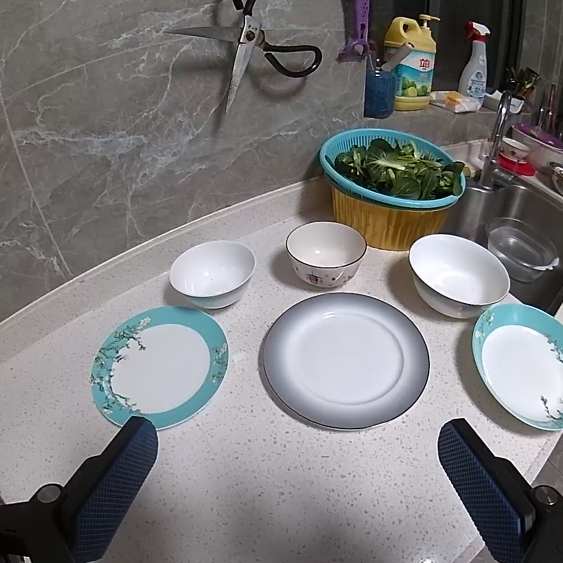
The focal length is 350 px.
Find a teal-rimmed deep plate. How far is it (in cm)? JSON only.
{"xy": [532, 365], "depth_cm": 49.1}
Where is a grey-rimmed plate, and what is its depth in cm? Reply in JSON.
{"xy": [345, 359], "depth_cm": 48.2}
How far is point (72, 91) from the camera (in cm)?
32.3
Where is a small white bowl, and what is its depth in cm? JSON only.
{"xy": [212, 273], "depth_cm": 58.1}
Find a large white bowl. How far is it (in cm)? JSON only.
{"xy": [459, 275], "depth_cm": 60.3}
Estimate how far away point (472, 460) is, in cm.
8.6
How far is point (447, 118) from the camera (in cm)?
81.2
